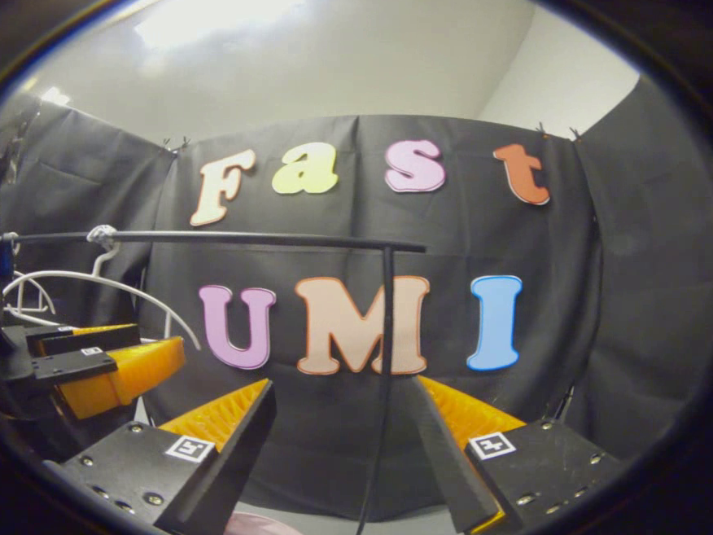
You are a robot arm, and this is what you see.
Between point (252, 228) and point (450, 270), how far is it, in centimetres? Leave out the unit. 62.2
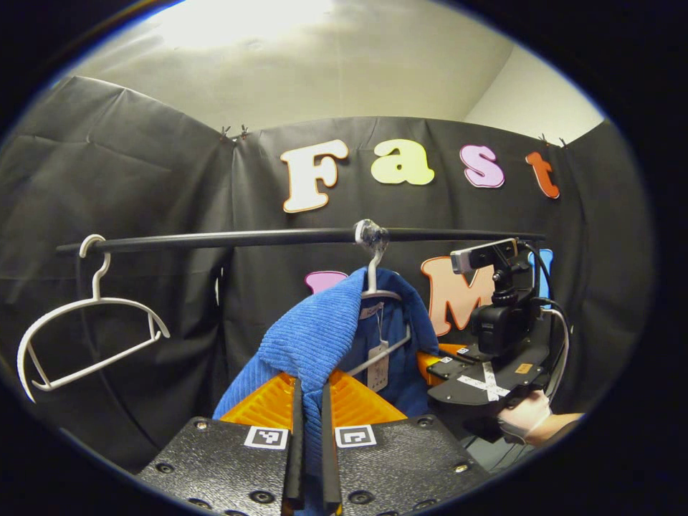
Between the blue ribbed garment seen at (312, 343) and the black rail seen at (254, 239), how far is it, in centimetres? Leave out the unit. 13.4
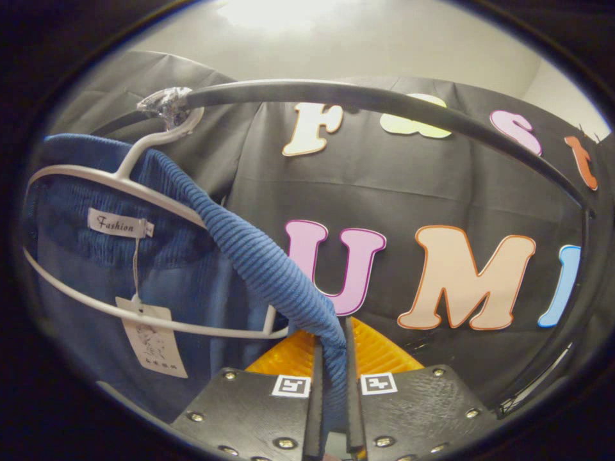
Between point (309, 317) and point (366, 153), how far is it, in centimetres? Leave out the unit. 57.3
